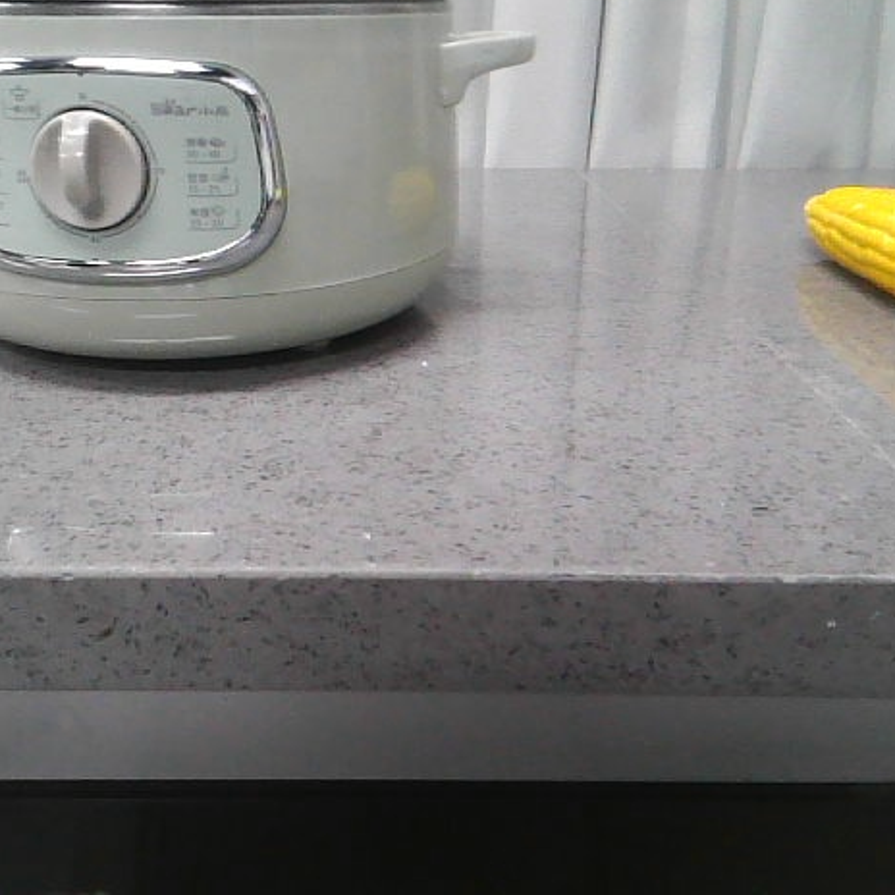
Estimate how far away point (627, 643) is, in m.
0.259
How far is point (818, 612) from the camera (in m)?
0.254
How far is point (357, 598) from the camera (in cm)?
25.4
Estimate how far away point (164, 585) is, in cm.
25.3
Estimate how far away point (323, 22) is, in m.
0.331
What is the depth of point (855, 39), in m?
0.802
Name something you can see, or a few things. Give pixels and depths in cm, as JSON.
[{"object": "white curtain", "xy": [625, 70], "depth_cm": 80.1}]
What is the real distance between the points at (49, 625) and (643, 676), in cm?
16.4
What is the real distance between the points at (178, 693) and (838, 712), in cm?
20.3
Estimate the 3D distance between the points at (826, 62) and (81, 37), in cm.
69.9
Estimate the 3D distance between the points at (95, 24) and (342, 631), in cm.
21.3
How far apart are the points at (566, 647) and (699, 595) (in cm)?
3.8
